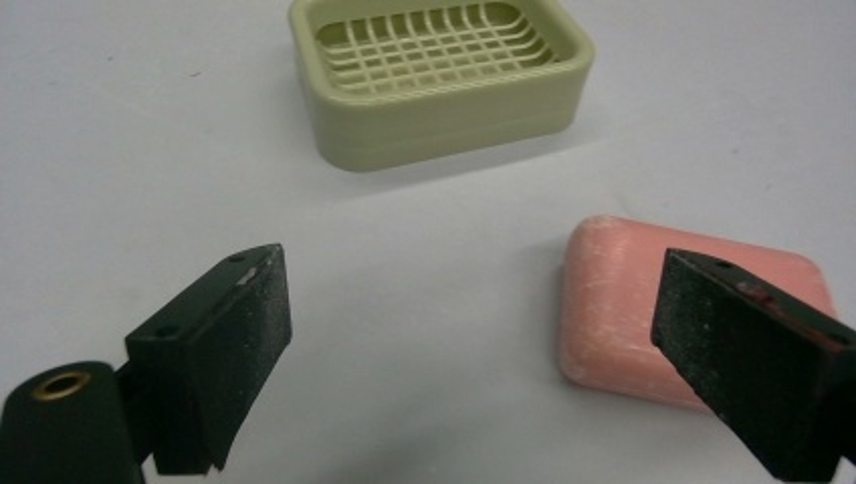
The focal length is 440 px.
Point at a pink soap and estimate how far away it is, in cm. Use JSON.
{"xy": [614, 361], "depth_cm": 12.4}
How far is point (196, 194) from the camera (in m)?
0.172
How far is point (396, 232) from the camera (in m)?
0.167
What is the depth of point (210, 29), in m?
0.230
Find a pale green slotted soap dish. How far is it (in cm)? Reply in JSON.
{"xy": [491, 53], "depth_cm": 20.7}
